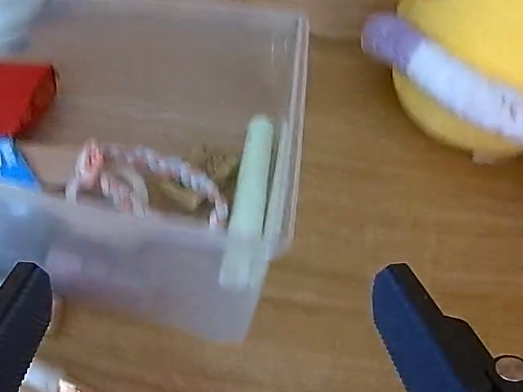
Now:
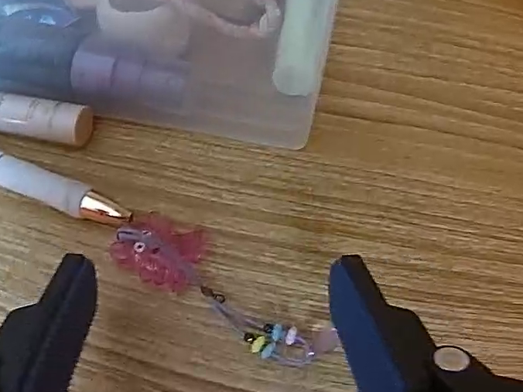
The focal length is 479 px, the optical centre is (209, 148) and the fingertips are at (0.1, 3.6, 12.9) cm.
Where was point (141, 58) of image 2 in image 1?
[106, 260]
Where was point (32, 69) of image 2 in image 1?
[9, 255]
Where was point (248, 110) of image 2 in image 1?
[199, 305]
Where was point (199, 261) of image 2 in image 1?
out of view
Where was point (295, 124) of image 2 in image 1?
[238, 318]
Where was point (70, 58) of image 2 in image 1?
[44, 252]
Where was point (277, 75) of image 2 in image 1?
[223, 276]
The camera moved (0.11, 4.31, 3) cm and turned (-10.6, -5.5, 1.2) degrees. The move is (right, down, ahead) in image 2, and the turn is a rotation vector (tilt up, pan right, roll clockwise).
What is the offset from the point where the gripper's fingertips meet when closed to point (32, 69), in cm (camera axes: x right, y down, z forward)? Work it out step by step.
In image 1: (9, 255)
Lens distortion: too large to triangulate
Estimated depth ≈ 16.7 cm
Right of the camera ≈ -6.6 cm
Down from the camera ≈ -2.9 cm
From the fingertips = (right, down, depth) − fingertips = (-6.6, -2.9, 16.7) − (0.1, 3.6, 12.9) = (-6.7, -6.5, 3.8) cm
Between the fingers? no
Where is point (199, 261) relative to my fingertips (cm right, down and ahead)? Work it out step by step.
In image 1: out of view, so can't triangulate
Estimated depth ≈ 14.1 cm
Right of the camera = (x − centre x) × depth ÷ focal length = (199 − 209) × 14.1 ÷ 479 = -0.3 cm
Down from the camera = (y − centre y) × depth ÷ focal length = (261 − 148) × 14.1 ÷ 479 = 3.3 cm
From the fingertips = (right, down, depth) − fingertips = (-0.3, 3.3, 14.1) − (0.1, 3.6, 12.9) = (-0.4, -0.3, 1.2) cm
Between the fingers? maybe
